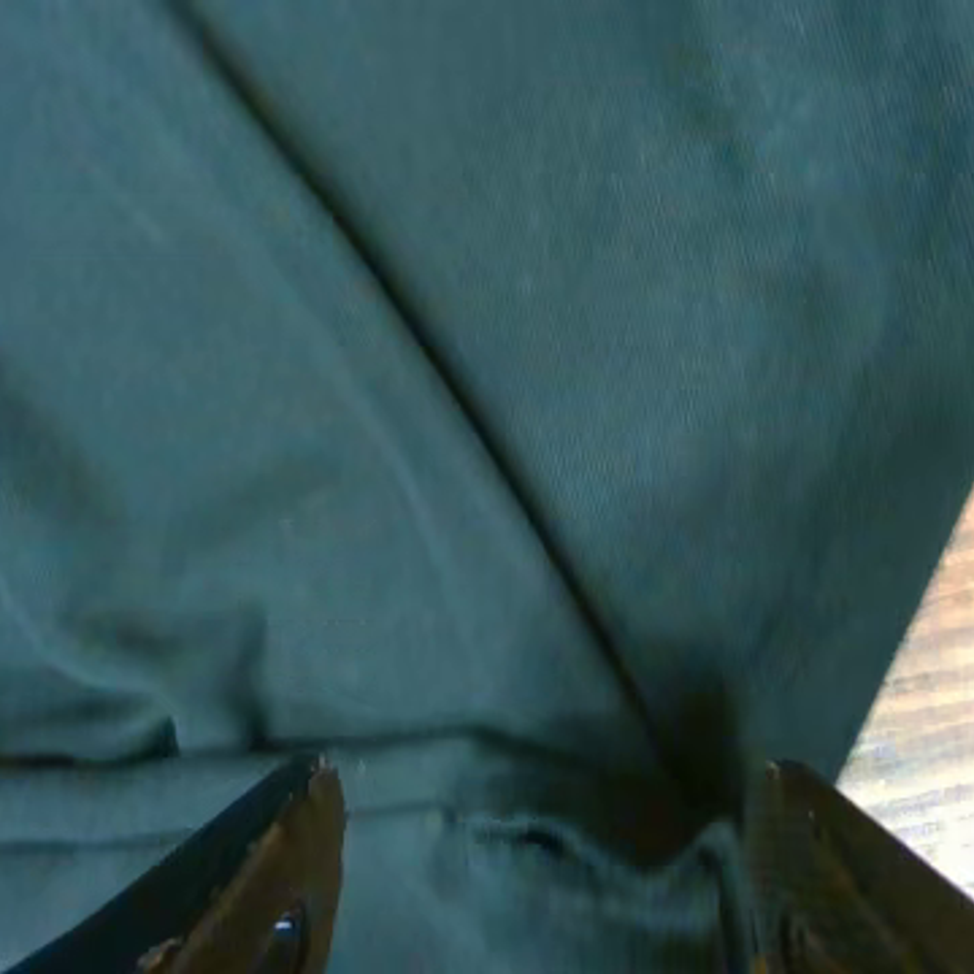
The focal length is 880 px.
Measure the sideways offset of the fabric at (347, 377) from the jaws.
The lateral shift required before the jaws line up with the fabric at (347, 377) is 3.9 cm left.
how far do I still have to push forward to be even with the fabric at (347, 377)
For the fingertips to be even with the fabric at (347, 377), the arm must advance 9.3 cm.
